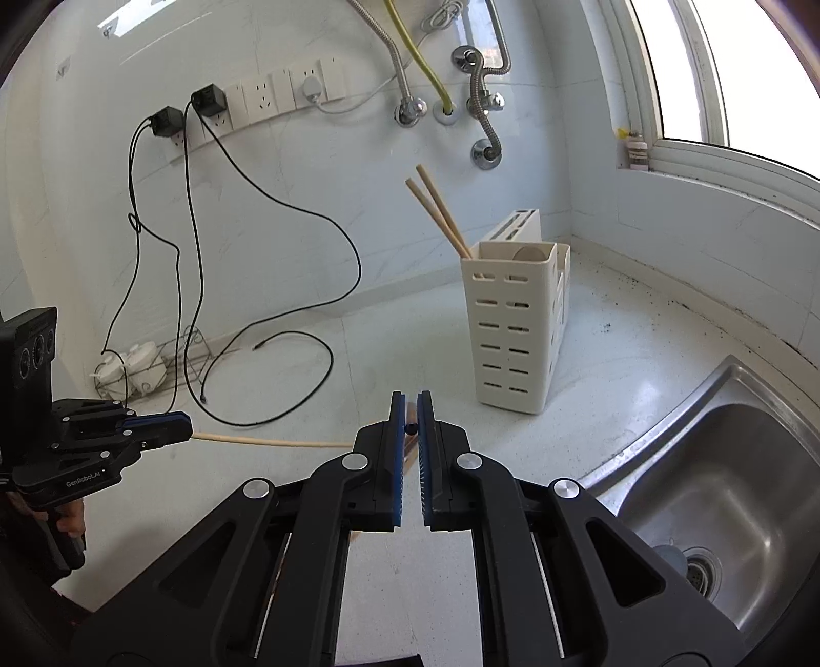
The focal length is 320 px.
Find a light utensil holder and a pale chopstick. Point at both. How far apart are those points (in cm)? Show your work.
Light utensil holder: pixel (516, 299), depth ≈ 25.1 cm
Pale chopstick: pixel (425, 202), depth ≈ 24.2 cm
Difference across the image ≈ 10.9 cm
Depth difference = 25.1 - 24.2 = 0.9 cm
Total distance = sqrt(difference across the image^2 + depth difference^2) = sqrt(10.9^2 + 0.9^2) = 10.9 cm
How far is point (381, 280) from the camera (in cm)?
61.8
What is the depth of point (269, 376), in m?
0.478
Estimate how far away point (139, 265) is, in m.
0.461
